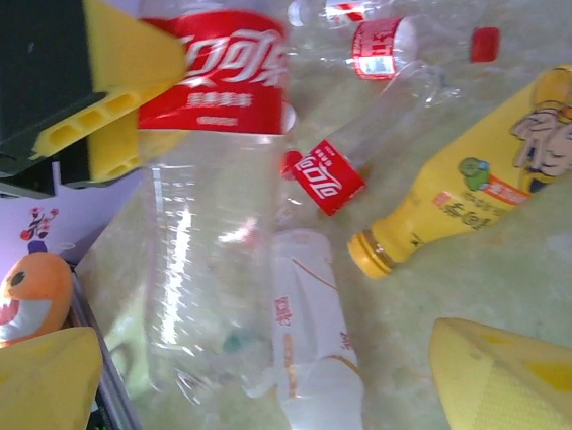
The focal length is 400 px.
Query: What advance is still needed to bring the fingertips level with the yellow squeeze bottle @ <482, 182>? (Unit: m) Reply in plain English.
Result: To be level with the yellow squeeze bottle @ <482, 182>, the gripper must still advance 0.183 m.
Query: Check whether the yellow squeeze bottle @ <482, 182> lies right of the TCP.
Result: Yes
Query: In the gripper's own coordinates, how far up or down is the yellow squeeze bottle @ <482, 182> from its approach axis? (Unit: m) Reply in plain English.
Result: The gripper's vertical error to the yellow squeeze bottle @ <482, 182>, expressed in its own frame, is 0.040 m down.
